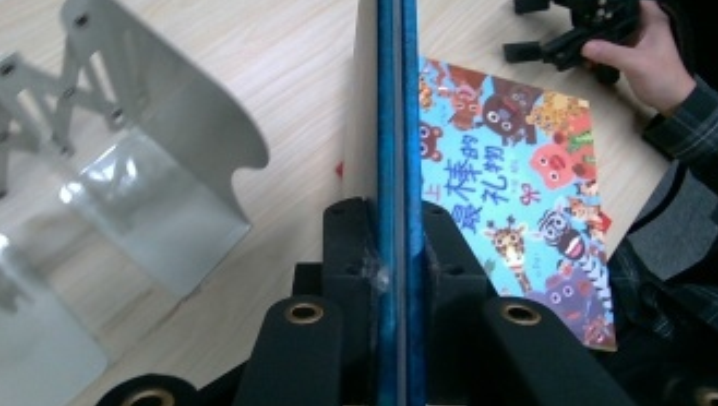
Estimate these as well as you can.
**Which lies at a shorter distance from the camera: the spot at pixel <468, 73> or the spot at pixel <44, 374>? Return JSON.**
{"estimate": "spot at pixel <44, 374>"}

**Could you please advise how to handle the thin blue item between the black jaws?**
Grip it gently and keep it steady

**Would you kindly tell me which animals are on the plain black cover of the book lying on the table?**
The cover isn't plain black; it is light blue with colourful cartoon animals, including a giraffe and a zebra.

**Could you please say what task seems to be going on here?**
Placing books into a rack

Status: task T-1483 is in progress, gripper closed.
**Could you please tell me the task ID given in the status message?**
The task ID is T-1483.

